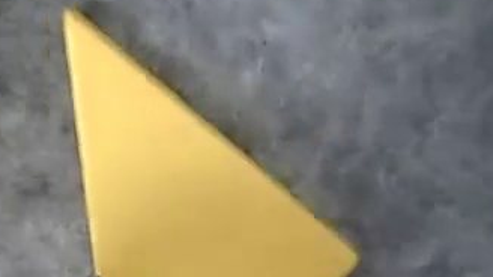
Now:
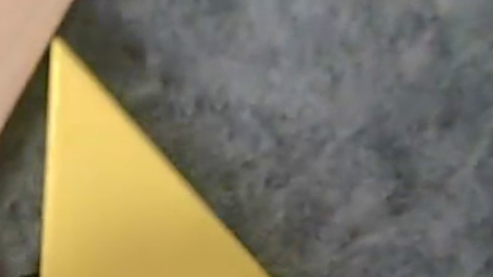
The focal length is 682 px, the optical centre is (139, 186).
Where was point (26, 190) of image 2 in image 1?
out of view
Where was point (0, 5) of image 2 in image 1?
out of view
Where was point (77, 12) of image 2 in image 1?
out of view
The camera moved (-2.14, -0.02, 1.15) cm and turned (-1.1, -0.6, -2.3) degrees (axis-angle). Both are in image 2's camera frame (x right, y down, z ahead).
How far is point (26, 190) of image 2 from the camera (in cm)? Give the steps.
In image 1: out of view, so can't triangulate
Depth: about 11.8 cm
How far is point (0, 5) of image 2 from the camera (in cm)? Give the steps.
In image 1: out of view, so can't triangulate
Depth: about 10.6 cm
